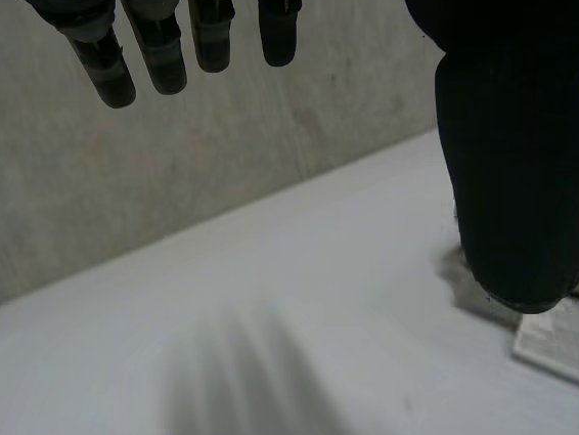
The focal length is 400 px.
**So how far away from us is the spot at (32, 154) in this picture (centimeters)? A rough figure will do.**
approx. 58 cm

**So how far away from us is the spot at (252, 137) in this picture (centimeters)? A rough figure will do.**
approx. 67 cm

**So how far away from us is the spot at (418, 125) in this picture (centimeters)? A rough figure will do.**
approx. 77 cm

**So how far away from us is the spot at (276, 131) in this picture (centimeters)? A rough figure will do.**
approx. 68 cm

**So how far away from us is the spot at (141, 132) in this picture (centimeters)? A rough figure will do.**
approx. 62 cm

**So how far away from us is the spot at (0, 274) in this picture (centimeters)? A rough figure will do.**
approx. 60 cm

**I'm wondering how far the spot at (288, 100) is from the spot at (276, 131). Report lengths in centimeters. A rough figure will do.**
approx. 6 cm

